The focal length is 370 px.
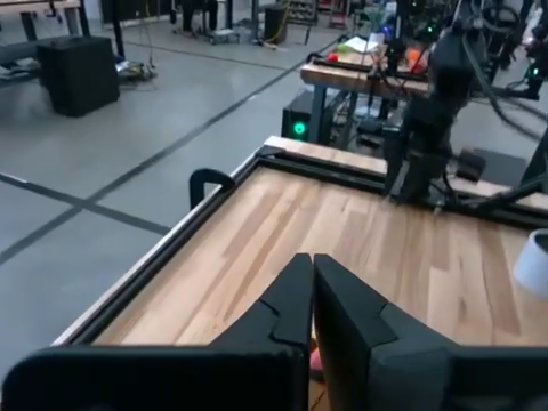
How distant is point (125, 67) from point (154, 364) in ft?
16.185

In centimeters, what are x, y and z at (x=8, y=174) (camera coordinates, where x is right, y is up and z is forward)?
(-180.2, 21.3, 254.6)

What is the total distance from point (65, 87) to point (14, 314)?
93.93 inches

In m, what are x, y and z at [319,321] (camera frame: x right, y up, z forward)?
(0.011, -0.028, 0.090)

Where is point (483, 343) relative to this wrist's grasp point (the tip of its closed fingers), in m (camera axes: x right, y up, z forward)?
(0.281, -0.173, 0.395)

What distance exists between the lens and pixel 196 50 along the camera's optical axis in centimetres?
578.2

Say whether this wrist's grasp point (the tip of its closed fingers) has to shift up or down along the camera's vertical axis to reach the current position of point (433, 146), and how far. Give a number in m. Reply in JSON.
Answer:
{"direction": "up", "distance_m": 0.134}

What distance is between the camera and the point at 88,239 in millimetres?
2033

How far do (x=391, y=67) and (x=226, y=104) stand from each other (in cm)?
252.7

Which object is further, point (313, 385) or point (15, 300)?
point (15, 300)

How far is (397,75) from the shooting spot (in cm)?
174.7

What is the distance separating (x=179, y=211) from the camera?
7.572ft

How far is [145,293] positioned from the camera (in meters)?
0.548

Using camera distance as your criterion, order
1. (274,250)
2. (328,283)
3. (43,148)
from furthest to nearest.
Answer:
1. (43,148)
2. (274,250)
3. (328,283)

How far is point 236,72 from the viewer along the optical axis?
5.151 m

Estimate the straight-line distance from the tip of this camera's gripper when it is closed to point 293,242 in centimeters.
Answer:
56.4

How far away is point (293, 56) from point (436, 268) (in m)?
5.906

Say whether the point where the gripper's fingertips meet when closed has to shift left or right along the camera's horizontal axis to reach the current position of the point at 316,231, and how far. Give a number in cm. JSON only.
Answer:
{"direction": "right", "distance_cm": 6.8}

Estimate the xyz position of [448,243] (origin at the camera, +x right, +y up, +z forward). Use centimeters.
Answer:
(33.2, -7.3, 69.2)

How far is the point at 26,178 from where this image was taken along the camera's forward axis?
2518mm

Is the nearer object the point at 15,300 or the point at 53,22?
the point at 15,300

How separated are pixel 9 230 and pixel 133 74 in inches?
113.11

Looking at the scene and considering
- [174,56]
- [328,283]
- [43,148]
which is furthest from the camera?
[174,56]

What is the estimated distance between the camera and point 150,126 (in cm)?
339.2

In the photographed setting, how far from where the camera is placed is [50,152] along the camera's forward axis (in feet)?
9.370

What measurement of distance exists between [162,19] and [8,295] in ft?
20.573
